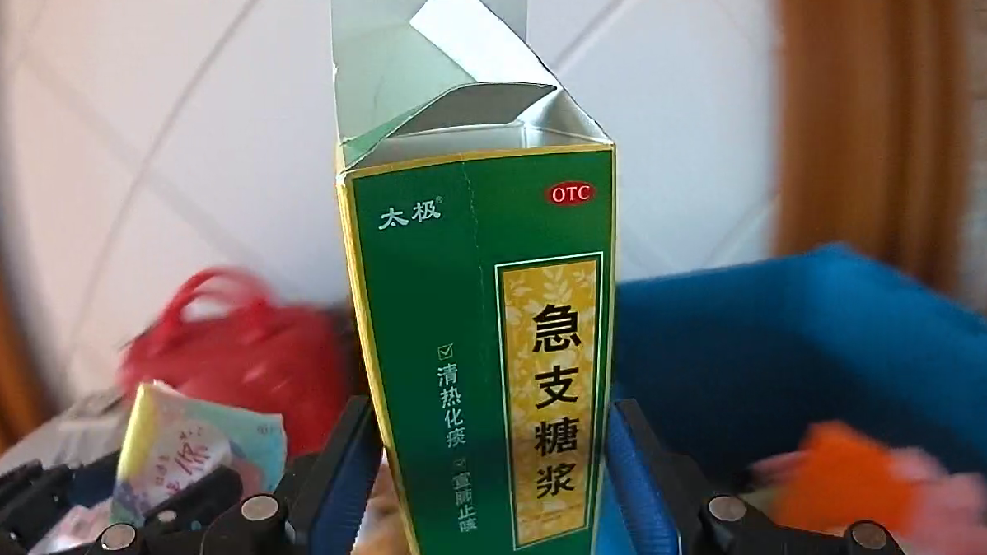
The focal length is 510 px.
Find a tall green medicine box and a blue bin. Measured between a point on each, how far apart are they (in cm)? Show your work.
Tall green medicine box: pixel (488, 373), depth ≈ 10.0 cm
Blue bin: pixel (876, 356), depth ≈ 43.9 cm
Difference across the image ≈ 42.9 cm
Depth difference = 43.9 − 10.0 = 33.9 cm
Straight-line distance = √(difference across the image² + depth difference²) = √(42.9² + 33.9²) = 54.7 cm
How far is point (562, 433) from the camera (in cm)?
11.0
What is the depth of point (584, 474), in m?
0.115
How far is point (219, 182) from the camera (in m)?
0.717
